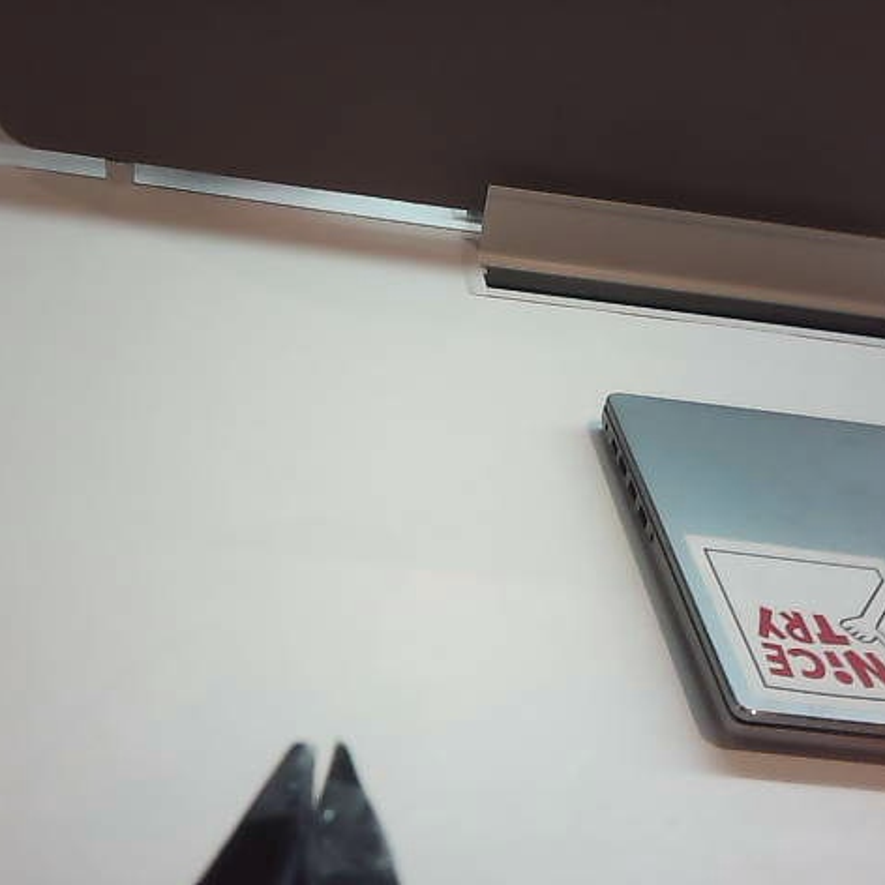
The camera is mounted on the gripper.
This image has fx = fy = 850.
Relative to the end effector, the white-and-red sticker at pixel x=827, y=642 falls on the right.
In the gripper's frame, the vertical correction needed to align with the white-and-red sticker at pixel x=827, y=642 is 15.0 cm down.
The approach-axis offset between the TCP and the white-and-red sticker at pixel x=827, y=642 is 18.8 cm.
